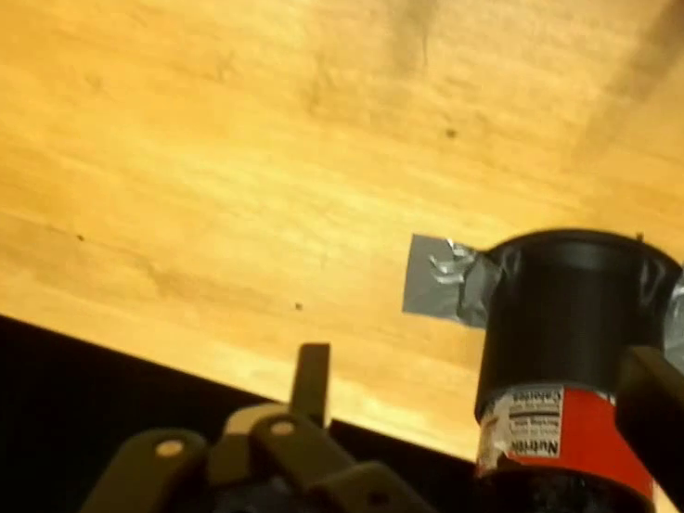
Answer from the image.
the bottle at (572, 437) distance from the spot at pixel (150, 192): 230 mm
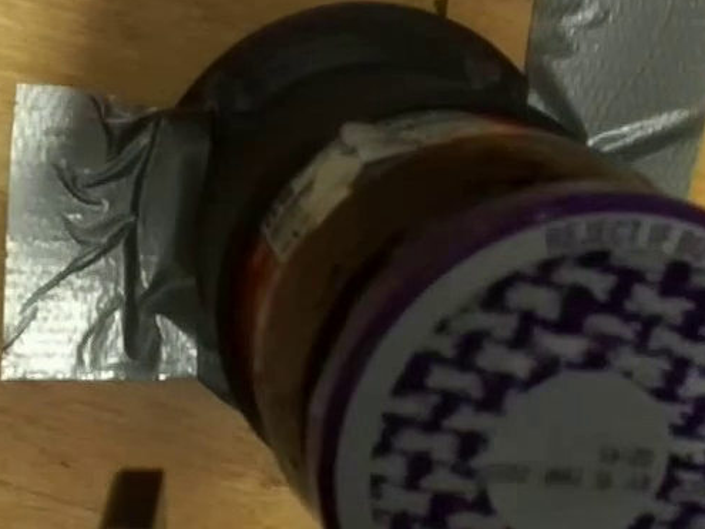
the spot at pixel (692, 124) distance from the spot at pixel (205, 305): 126 mm
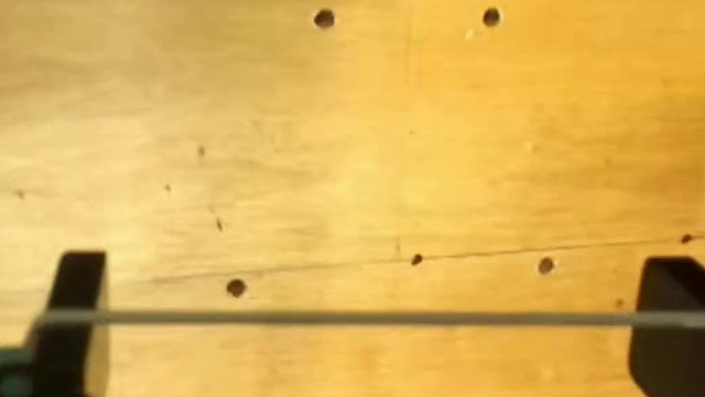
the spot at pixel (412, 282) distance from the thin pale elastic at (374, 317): 25 mm
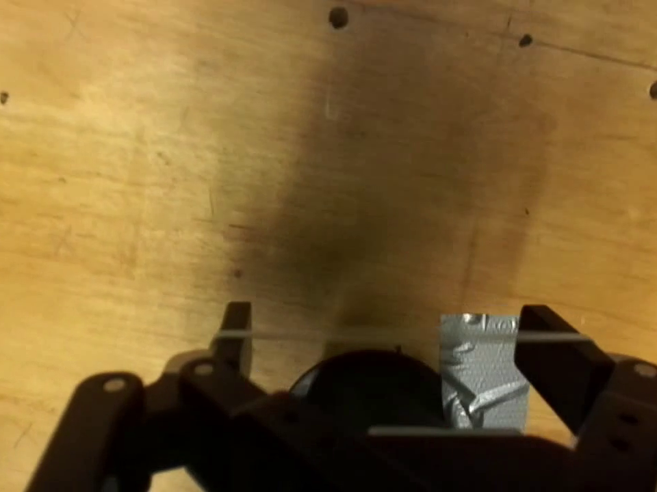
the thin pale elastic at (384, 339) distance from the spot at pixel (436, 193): 80 mm
